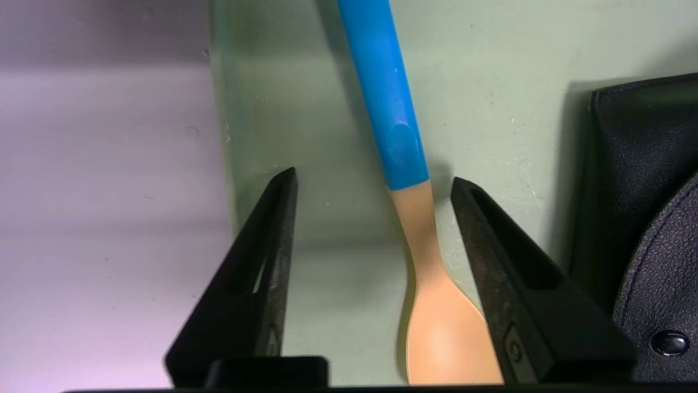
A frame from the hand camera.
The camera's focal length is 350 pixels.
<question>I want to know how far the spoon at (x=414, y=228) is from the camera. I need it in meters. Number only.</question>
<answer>0.123</answer>
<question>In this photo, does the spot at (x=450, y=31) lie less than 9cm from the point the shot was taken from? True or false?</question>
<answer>False</answer>
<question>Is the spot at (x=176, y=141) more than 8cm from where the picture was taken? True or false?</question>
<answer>True</answer>
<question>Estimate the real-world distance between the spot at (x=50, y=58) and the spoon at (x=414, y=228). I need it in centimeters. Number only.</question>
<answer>13.1</answer>
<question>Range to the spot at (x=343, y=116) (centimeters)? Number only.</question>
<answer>11.9</answer>
